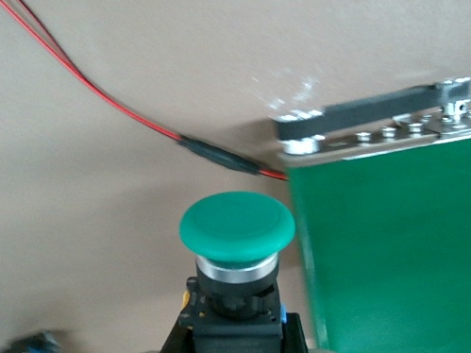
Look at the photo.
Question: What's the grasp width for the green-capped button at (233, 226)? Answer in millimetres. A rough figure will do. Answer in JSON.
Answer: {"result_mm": 39}

